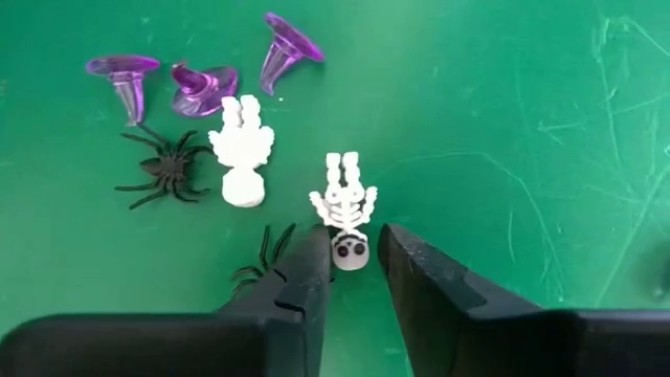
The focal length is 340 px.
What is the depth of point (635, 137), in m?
0.105
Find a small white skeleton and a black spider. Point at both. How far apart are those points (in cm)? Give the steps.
Small white skeleton: pixel (340, 211), depth ≈ 10.6 cm
Black spider: pixel (165, 167), depth ≈ 11.4 cm
Offset across the image ≈ 6.0 cm
Depth offset = 11.4 - 10.6 = 0.8 cm
Total distance = √(offset across the image² + depth offset²) = √(6.0² + 0.8²) = 6.1 cm
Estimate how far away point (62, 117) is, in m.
0.119
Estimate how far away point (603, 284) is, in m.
0.103
